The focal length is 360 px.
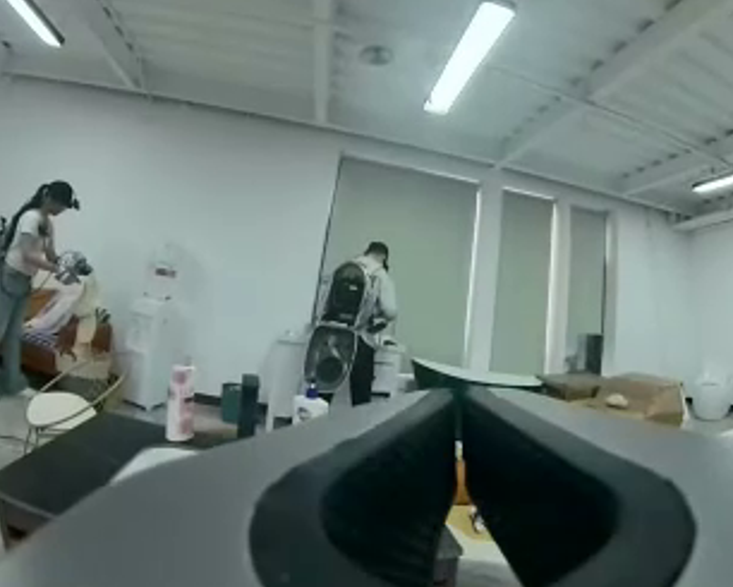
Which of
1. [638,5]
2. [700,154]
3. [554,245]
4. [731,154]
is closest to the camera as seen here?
[638,5]

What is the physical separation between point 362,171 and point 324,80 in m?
1.192

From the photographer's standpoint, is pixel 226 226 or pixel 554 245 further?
pixel 554 245

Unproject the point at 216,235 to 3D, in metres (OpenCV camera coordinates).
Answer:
(-1.377, -0.479, 3.285)

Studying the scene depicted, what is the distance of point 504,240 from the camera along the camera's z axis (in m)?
3.650

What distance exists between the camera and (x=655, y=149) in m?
2.640

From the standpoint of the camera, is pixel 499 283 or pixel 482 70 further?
pixel 499 283

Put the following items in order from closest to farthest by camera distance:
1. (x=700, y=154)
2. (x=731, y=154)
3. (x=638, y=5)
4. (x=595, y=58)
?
(x=638, y=5), (x=595, y=58), (x=731, y=154), (x=700, y=154)

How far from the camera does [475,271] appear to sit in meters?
3.620

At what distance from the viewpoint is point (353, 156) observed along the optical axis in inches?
136.39

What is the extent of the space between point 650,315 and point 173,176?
560.1 cm

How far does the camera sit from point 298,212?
3.388m

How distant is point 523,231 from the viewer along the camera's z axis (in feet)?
12.069

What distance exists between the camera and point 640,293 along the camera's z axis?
376.0cm

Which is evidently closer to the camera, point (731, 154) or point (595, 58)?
point (595, 58)

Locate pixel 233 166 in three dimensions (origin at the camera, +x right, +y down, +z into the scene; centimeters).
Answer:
(-129.7, -114.4, 328.8)

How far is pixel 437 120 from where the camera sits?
311.3 cm

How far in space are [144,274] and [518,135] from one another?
353.6 centimetres

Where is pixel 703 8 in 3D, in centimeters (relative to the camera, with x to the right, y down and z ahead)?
(164.3, -134.9, 92.1)

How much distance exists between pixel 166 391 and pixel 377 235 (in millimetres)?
2338

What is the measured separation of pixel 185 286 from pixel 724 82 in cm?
464.4

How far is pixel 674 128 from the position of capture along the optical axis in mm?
2217

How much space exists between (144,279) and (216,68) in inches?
75.33
